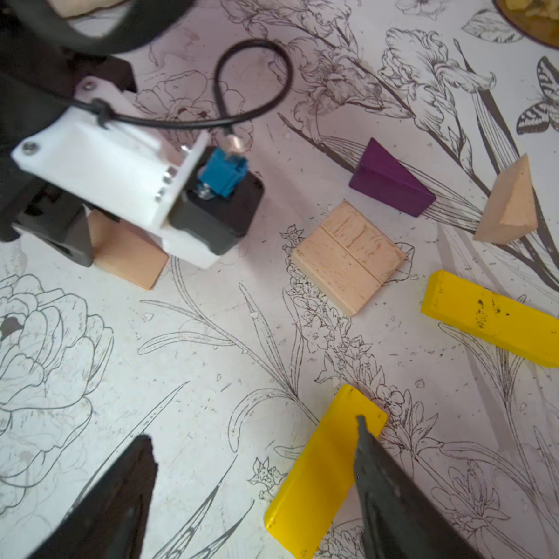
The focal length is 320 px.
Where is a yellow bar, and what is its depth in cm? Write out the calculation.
Position in the image: (488, 315)
Edges: (488, 341), (507, 297)
Size in the image = √((507 − 488)² + (341 − 297)²) = 48 px
True size ≈ 3.3 cm
Depth = focal length × true size ÷ size in the image = 320 × 3.3 ÷ 48 = 22.0 cm
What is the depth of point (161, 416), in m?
0.206
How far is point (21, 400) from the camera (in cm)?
20.7
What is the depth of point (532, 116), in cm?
28.3
